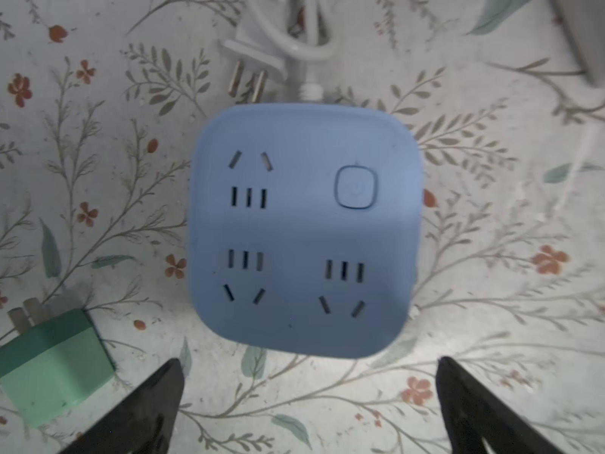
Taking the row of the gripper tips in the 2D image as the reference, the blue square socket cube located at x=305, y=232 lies above it.
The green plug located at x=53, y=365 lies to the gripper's left.
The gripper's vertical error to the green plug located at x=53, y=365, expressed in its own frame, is 3.2 centimetres down.
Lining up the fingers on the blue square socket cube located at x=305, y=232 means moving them 0.0 centimetres to the left and 3.8 centimetres up.
